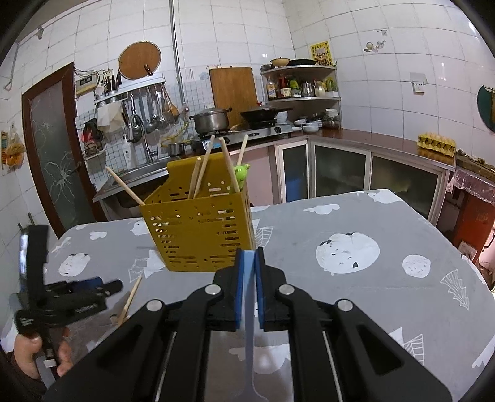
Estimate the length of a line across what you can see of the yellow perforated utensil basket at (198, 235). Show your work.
Physical size ≈ 18.3 cm
Edge pixels: (187, 158), (206, 271)
Size in the image = √((206 − 187)² + (271 − 158)²) = 115 px
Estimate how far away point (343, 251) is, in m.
0.275
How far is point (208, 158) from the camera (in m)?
0.287
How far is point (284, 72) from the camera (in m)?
1.514
